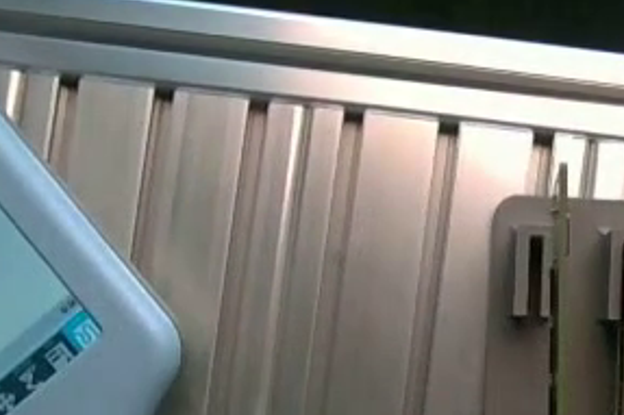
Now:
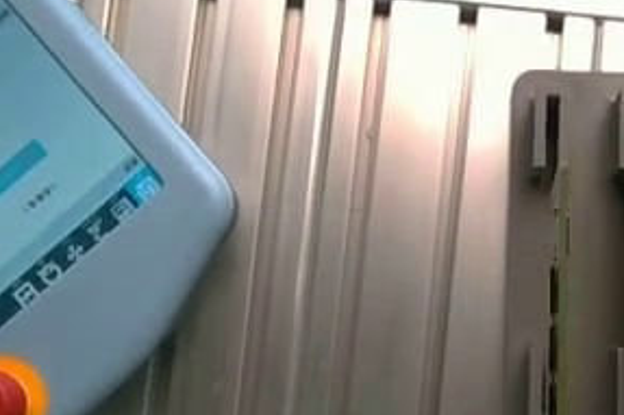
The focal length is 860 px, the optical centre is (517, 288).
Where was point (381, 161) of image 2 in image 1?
[349, 289]
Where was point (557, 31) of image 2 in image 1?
[546, 146]
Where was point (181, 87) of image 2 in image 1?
[133, 199]
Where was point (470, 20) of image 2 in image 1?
[451, 132]
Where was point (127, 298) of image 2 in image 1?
out of view
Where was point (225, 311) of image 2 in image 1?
out of view
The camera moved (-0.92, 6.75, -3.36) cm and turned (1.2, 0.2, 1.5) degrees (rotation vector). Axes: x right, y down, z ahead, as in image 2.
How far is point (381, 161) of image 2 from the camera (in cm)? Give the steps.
Same point in image 1: (349, 289)
Lens distortion: small
With the camera's turn undone = (349, 289) rotated by (-1.2, -0.2, -1.5) degrees = (346, 311)
Shift in y = 311 - 161 = 150 px
Pixels from centre = 311 - 288 = 23 px
Depth = (focal length * move down - pixels from centre * move ahead) / shift = (860 * 6.75 - 23 * (-3.36)) / 150 = (5805 - (-77.28)) / 150 = 5882.28 / 150 = 39.2 cm
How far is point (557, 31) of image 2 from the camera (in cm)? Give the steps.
Same point in image 1: (546, 146)
Lens distortion: small
With the camera's turn undone = (546, 146) rotated by (-1.2, -0.2, -1.5) degrees = (539, 164)
Shift in y = 164 - 31 = 133 px
Pixels from centre = 164 - 288 = -124 px
Depth = (focal length * move down - pixels from centre * move ahead) / shift = (860 * 6.75 - (-124) * (-3.36)) / 133 = (5805 - 416.64) / 133 = 5388.36 / 133 = 40.5 cm
